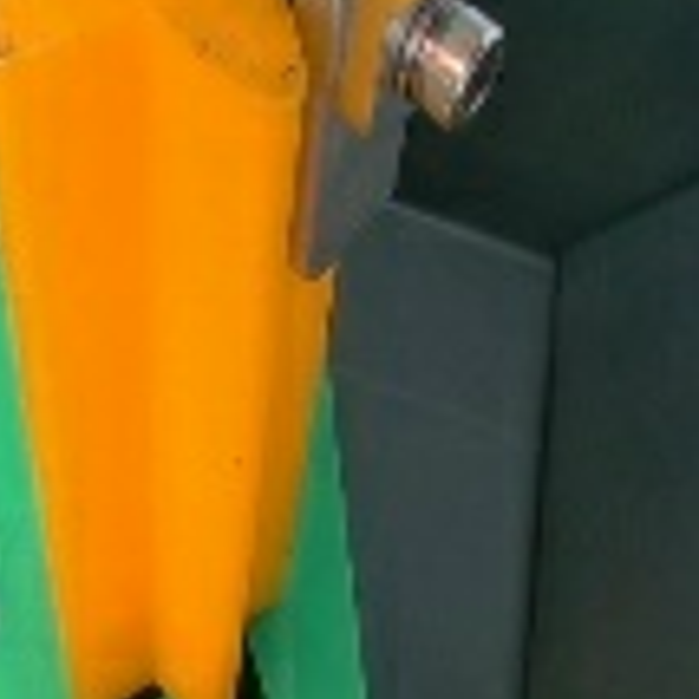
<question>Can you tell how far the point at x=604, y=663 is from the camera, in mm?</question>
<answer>292 millimeters</answer>
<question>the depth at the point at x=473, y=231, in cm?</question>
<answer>36.4 centimeters</answer>
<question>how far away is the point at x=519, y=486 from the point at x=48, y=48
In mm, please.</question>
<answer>244 millimeters</answer>
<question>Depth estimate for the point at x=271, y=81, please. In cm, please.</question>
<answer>11.2 centimeters</answer>
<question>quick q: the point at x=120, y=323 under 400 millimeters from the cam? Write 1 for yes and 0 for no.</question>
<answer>1</answer>
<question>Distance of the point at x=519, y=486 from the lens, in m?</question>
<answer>0.331 meters</answer>
